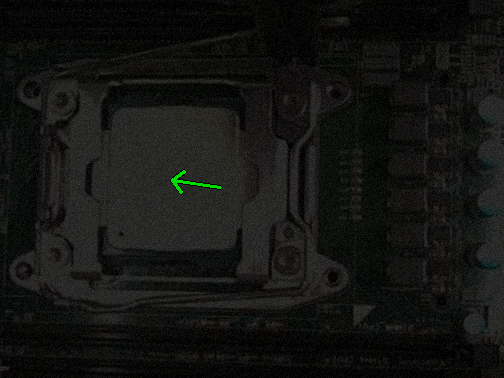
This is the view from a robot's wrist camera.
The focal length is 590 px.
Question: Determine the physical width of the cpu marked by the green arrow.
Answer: about 40 millimeters

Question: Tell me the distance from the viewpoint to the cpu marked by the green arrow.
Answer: about 172 millimeters

